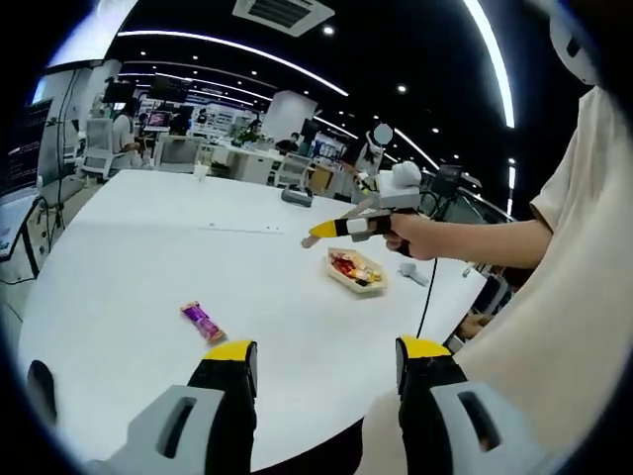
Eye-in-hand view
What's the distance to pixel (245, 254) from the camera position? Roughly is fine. Roughly 0.5 m from the viewpoint.
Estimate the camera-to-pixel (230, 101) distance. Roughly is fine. 4.6 m from the camera.
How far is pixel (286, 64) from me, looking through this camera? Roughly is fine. 3.0 m.
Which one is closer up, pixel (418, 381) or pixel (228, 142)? pixel (418, 381)
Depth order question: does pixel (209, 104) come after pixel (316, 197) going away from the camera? yes
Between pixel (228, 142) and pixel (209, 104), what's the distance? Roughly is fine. That's roughly 3.1 m.
